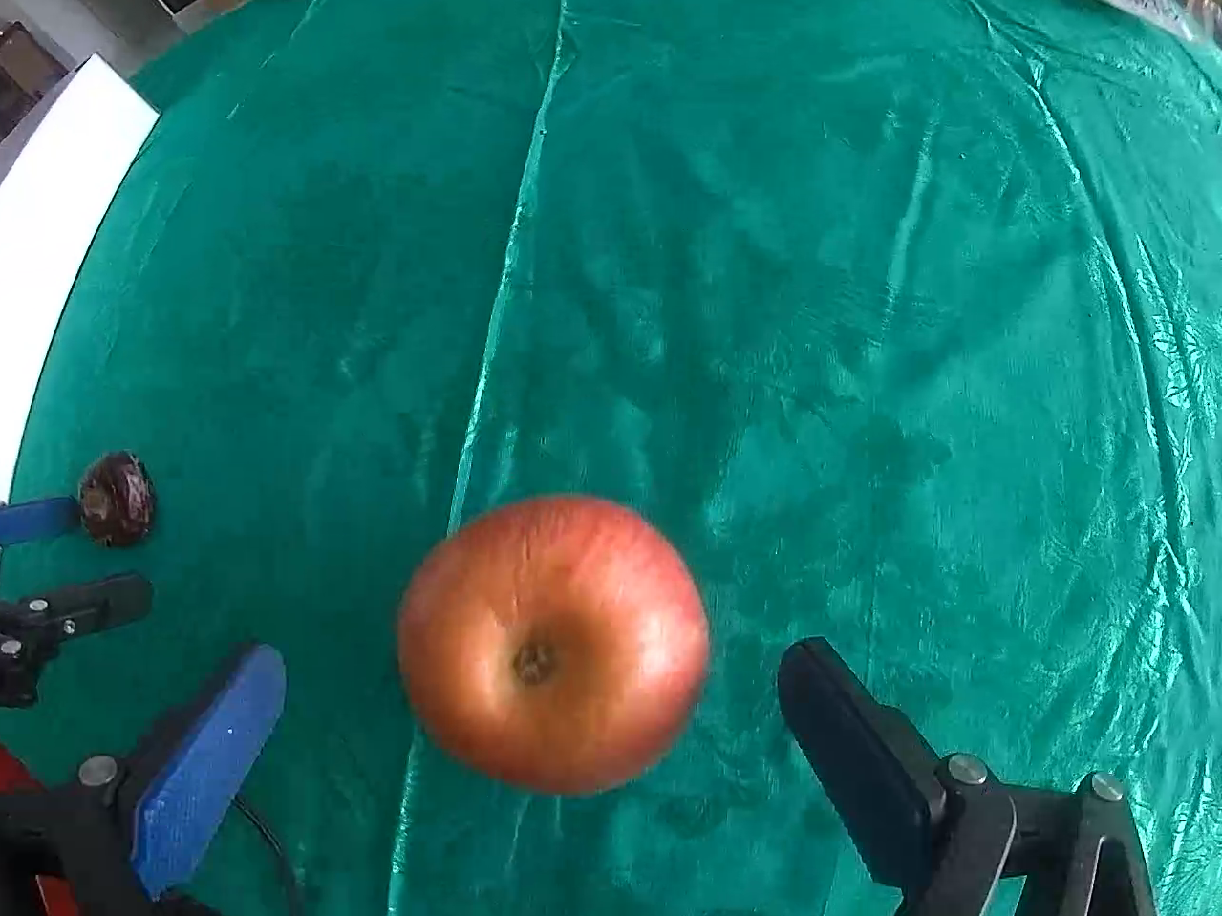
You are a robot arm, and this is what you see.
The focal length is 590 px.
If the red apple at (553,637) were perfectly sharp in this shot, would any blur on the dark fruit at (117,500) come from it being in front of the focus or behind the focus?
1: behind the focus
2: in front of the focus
1
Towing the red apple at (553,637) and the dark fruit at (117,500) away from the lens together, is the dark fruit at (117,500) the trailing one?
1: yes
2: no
2
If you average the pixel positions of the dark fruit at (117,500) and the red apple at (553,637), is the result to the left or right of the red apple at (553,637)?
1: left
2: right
1
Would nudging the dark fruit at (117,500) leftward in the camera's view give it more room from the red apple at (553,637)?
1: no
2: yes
2
